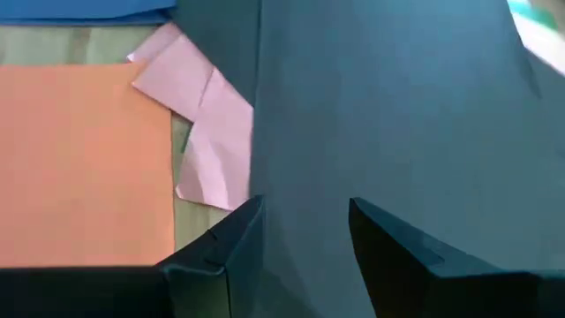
Question: How far laterally do the gripper fingers have to travel to be aligned with the creased pink sheet at column 207, row 132?
Answer: It's 5.8 centimeters to the left.

Question: The orange sheet at column 84, row 159: nearer than 20 centimeters to the end effector's fingertips? Return a boolean.
Answer: True

Question: Is the gripper lined up with the grey sheet at column 387, row 115 to within 4 centimeters? Return a boolean.
Answer: False

Question: Report the distance the grey sheet at column 387, row 115 lies ahead of the fingertips along the gripper's heading.
Answer: Still 11.0 centimeters.

